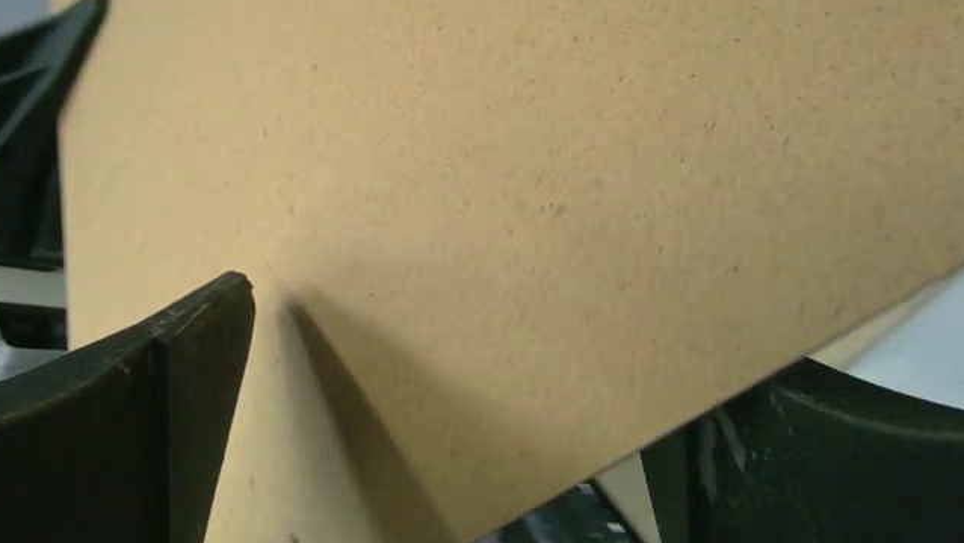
the brown backing board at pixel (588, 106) horizontal offset from tool tip	right by 2.8 centimeters
the brown backing board depth along approach from the fingertips	0.5 centimeters
